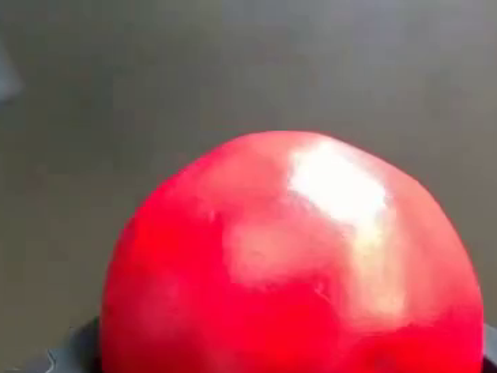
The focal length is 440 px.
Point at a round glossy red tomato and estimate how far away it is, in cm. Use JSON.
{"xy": [290, 342], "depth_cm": 6.0}
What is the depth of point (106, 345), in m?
0.07
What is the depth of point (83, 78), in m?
0.18
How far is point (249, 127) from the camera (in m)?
0.18
